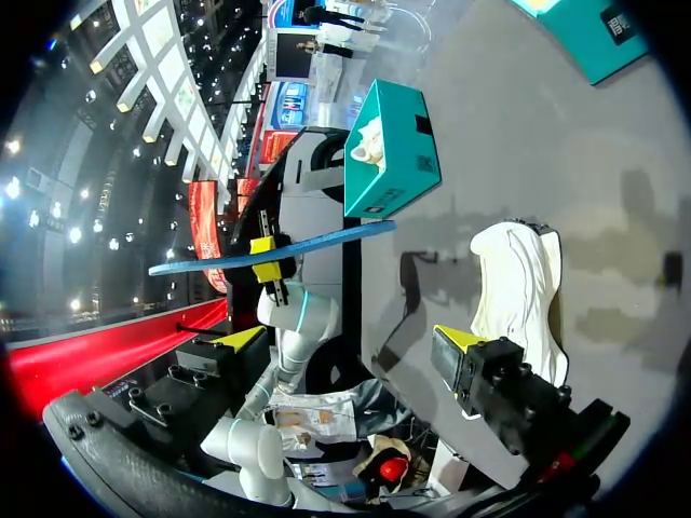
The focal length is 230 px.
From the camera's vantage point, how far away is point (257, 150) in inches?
249.07

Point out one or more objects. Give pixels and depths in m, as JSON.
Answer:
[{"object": "shoe", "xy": [518, 281], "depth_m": 0.193}, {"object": "held insole", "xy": [284, 251], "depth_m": 0.214}]

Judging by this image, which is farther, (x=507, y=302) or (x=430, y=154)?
(x=430, y=154)

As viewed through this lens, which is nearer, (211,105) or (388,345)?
(388,345)

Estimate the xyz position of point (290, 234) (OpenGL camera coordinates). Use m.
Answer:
(-0.676, 0.172, -2.654)

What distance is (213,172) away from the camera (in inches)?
233.41

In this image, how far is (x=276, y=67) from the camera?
5174 millimetres

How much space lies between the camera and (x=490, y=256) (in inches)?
9.13

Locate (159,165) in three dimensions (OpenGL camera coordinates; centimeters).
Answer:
(-484.2, 214.5, -408.2)

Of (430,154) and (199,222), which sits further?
(199,222)

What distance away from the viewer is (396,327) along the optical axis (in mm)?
678

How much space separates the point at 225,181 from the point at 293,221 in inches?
190.70

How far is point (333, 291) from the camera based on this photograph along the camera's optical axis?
2.690m

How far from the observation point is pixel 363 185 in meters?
0.819

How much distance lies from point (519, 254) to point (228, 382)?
26.6 cm

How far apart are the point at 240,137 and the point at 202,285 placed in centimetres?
478.4

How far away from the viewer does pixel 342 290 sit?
2.724 metres

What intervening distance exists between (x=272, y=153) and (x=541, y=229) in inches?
283.77
